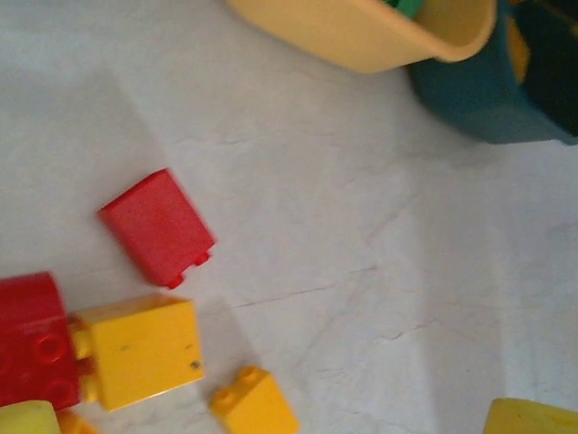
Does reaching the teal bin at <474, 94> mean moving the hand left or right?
Right.
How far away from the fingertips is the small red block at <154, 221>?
103 millimeters.
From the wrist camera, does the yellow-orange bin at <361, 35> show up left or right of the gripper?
Right.
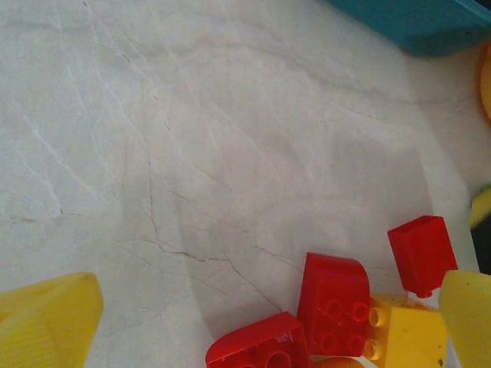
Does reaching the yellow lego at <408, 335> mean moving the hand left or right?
Right.
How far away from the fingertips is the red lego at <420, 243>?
139 millimeters.
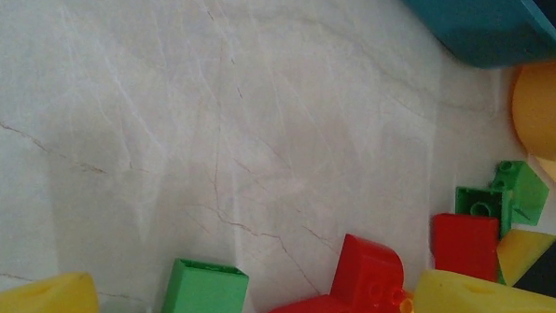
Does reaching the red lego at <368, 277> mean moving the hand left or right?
Right.
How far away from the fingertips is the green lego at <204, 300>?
72 millimeters.
